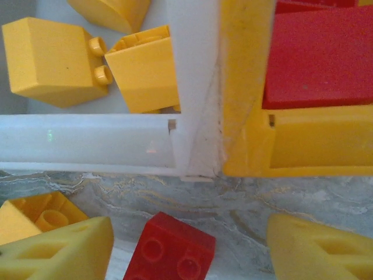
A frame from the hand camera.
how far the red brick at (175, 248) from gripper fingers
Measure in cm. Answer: 1.0 centimeters
